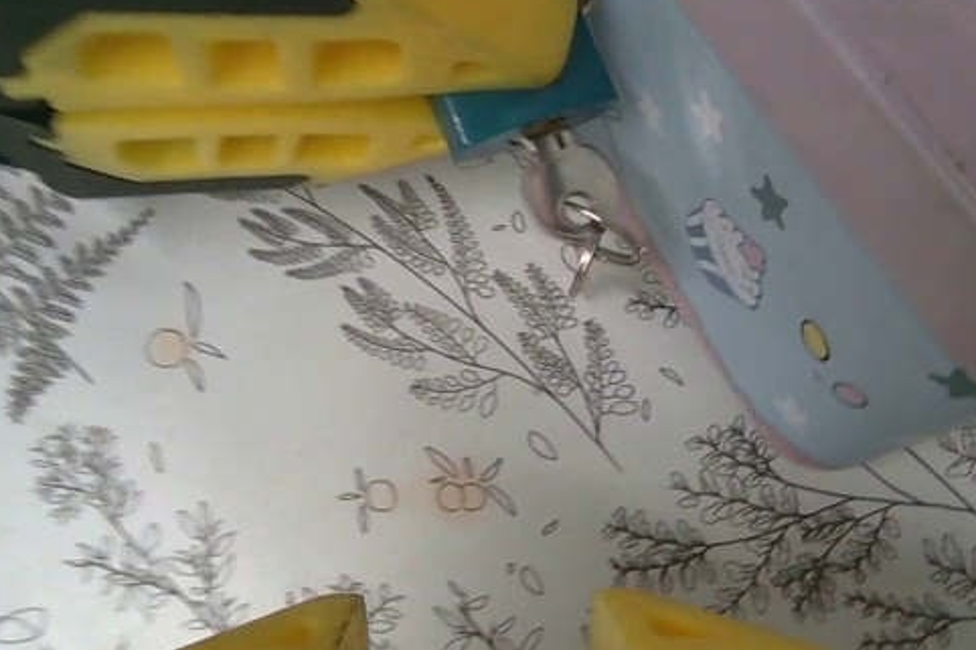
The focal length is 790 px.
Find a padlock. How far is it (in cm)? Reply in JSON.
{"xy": [517, 102], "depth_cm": 10.3}
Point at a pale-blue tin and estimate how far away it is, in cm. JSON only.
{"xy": [867, 106], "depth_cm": 7.7}
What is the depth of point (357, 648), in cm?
9.0
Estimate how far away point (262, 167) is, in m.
0.114
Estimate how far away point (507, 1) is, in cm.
9.1
